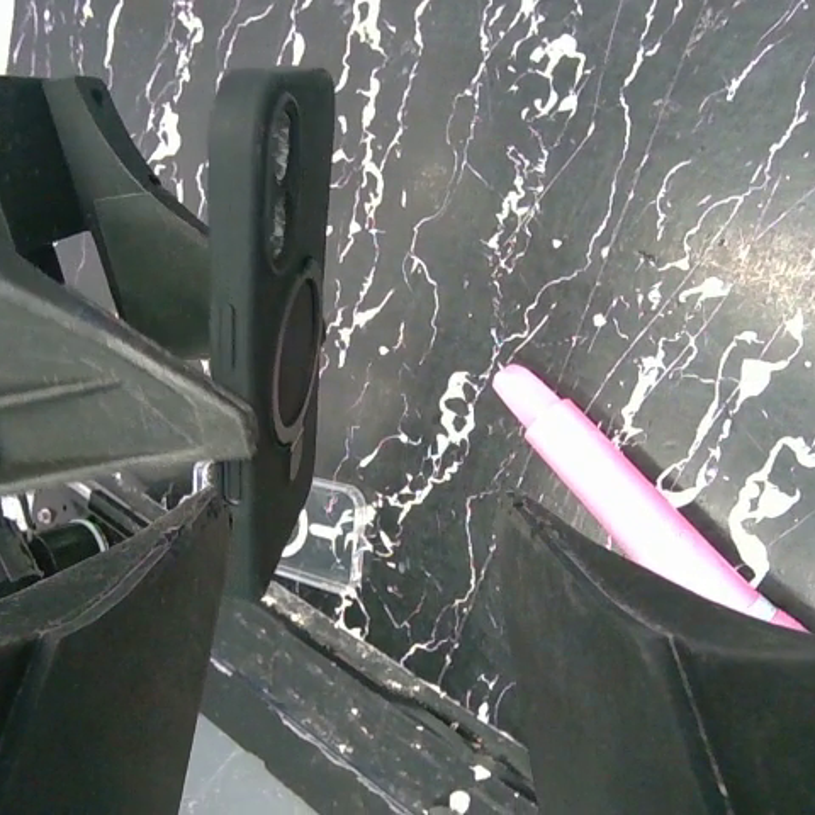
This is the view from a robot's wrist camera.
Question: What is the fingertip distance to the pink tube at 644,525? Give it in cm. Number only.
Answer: 22.7

